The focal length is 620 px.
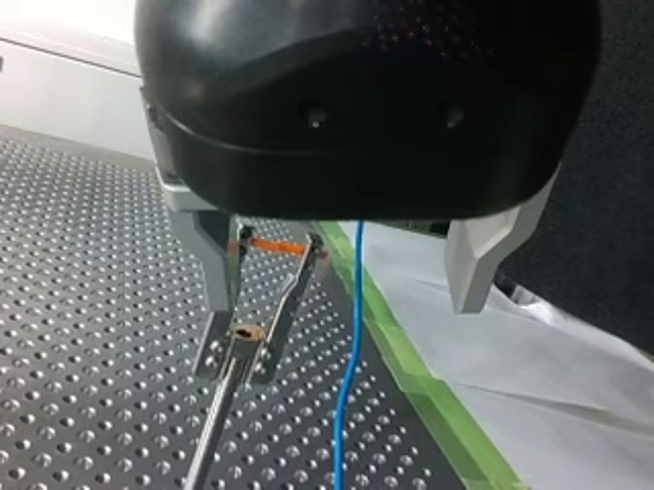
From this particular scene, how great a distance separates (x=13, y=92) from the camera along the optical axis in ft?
3.81

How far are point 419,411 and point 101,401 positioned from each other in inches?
9.10

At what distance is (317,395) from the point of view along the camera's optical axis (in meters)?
0.44

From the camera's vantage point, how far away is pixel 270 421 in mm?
391

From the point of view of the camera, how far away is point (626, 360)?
75.5cm

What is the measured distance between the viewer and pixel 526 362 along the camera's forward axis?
63.9 centimetres

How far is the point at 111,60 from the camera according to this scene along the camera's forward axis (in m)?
1.18

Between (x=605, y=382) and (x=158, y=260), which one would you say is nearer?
(x=158, y=260)

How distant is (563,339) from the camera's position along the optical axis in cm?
76.2

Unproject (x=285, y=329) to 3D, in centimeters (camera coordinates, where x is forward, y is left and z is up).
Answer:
(23.3, 1.6, -3.2)

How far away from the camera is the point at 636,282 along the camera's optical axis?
79.3 cm

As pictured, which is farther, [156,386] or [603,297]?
[603,297]

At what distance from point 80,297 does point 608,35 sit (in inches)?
27.66

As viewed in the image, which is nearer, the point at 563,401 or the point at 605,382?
the point at 563,401

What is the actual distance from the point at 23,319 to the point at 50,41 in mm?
915

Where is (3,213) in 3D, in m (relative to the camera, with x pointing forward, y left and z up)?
(0.538, 0.285, 0.028)

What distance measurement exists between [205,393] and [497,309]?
50.5 cm

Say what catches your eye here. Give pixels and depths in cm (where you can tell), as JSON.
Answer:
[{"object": "orange-tipped clip", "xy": [250, 339], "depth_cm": 23.0}, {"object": "blue cable", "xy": [358, 325]}]
